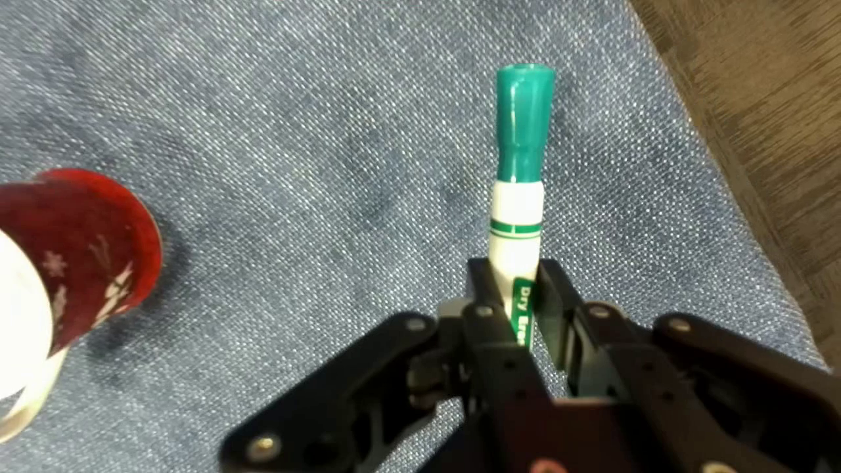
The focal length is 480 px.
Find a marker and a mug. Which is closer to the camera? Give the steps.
Marker: at (523, 79), depth: about 14.6 cm
Mug: at (80, 237), depth: about 22.6 cm
Compare the depths: 14.6 < 22.6
Answer: marker
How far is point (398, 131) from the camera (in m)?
0.262
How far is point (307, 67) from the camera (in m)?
0.253
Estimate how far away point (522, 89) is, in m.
0.147
